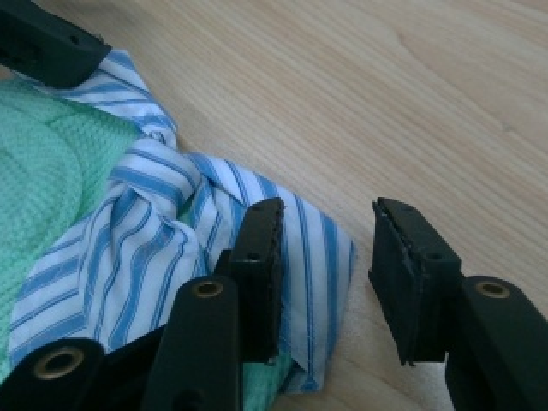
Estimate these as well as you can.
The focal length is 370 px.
Input: What is the distance between the point at (112, 178) and the point at (269, 67), measured point to point? Report lengths in millimeters. Return JSON.
Output: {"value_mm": 77}
Input: How far away does the point at (142, 211) sit from the point where this was shot? Report lengths in millimeters. Return JSON.
Output: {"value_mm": 112}
Input: Give the pixel coordinates of a striped cloth. Return JSON.
Output: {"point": [192, 223]}
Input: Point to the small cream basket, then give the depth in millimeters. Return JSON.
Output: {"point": null, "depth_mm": null}
